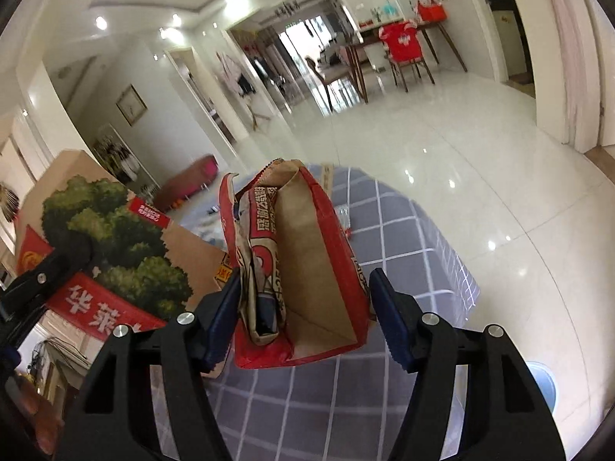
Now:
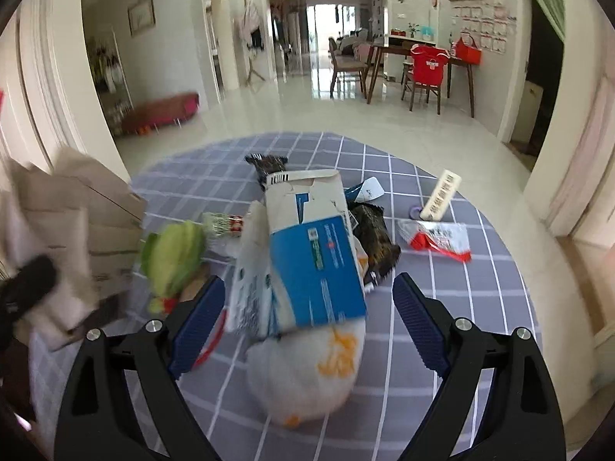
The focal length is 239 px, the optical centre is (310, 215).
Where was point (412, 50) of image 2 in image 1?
[381, 36]
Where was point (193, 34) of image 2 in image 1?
[185, 105]
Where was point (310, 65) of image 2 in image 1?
[308, 86]
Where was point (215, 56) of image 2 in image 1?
[215, 115]
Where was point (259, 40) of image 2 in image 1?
[247, 85]
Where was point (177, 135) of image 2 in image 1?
[208, 197]
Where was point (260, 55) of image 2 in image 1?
[255, 98]
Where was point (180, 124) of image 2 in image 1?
[207, 187]
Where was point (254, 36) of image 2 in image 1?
[241, 83]
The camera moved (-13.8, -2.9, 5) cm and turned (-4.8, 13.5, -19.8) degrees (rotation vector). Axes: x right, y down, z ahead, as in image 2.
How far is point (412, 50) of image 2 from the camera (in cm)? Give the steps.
In image 1: (381, 36)
Lens distortion: too large to triangulate
Estimated depth ≈ 177.8 cm
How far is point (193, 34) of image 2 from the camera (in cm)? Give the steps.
In image 1: (185, 105)
Lens distortion: too large to triangulate
Estimated depth ≈ 188.1 cm
